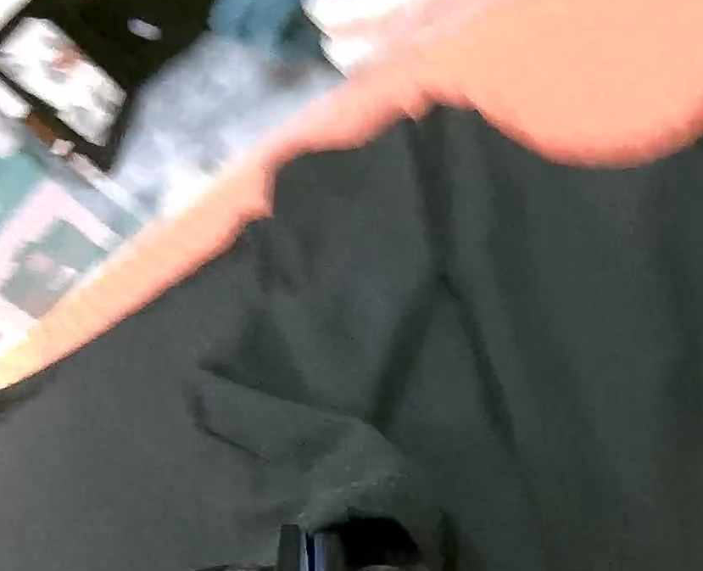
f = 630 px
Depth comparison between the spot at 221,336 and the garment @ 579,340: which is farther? the spot at 221,336
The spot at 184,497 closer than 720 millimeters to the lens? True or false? true
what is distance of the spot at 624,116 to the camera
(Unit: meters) 0.313 meters
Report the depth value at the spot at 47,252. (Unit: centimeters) 62.3 centimeters
